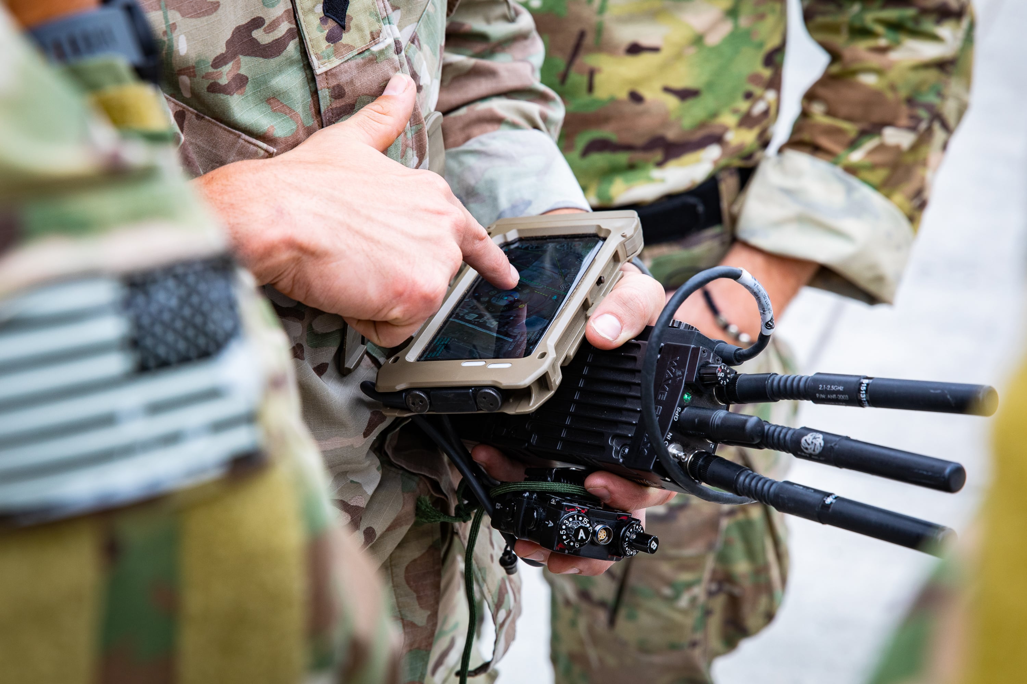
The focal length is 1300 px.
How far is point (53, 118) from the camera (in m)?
0.396
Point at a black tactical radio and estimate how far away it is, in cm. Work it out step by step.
Pixel: (670, 433)
Edge pixels: (362, 386), (988, 412)
Apparent size = sqrt((988 - 362)**2 + (412 - 386)**2) = 627 px
Physical size ~ 31.0 cm
Distance from the camera = focal length * physical size / apparent size = 1300 * 31.0 / 627 = 64.3 cm
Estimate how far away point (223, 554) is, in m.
0.406
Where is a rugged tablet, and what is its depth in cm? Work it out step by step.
Pixel: (512, 320)
Edge pixels: (400, 414), (632, 211)
Apparent size = sqrt((632 - 400)**2 + (414 - 211)**2) = 308 px
Physical size ~ 16.2 cm
Distance from the camera = focal length * physical size / apparent size = 1300 * 16.2 / 308 = 68.4 cm
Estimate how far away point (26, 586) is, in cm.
39.3
